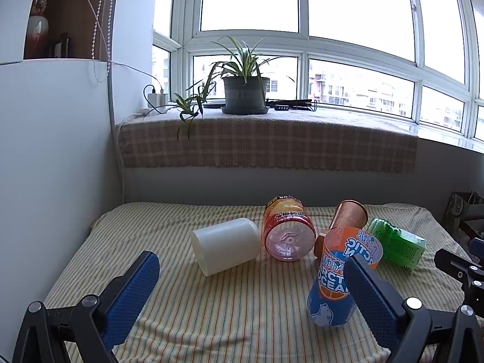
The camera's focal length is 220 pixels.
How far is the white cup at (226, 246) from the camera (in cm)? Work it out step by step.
Real span ≈ 6.8 cm
Edges: (221, 223), (232, 266)
Apparent span = √((232 - 221)² + (266 - 223)²) = 44 px
Depth = focal length · real span / apparent span = 220 · 6.8 / 44 = 34.0 cm
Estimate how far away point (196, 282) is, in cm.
31.8
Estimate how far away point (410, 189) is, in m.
0.63
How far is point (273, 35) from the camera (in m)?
1.08
